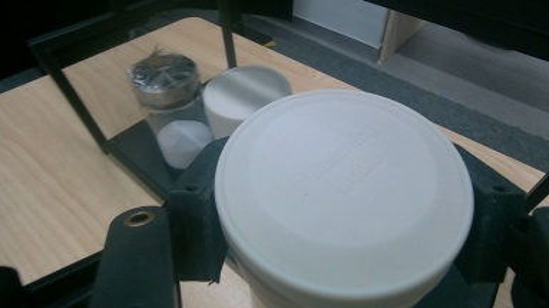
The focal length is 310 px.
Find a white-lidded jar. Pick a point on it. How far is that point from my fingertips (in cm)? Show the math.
Where the fingertips would meet: pixel (327, 154), depth: about 11.2 cm
White-lidded jar: pixel (346, 194), depth: about 7.0 cm
Forward = object depth - fingertip depth = 7.0 - 11.2 = -4.2 cm
Right of the fingertips: about 0.1 cm
Down from the fingertips: about 0.6 cm
Total distance = sqrt(forward^2 + right^2 + down^2) = sqrt((-4.2)^2 + 0.1^2 + 0.6^2) = 4.2 cm
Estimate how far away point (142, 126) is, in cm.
39.0
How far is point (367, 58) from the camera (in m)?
1.763
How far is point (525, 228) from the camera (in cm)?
7.2
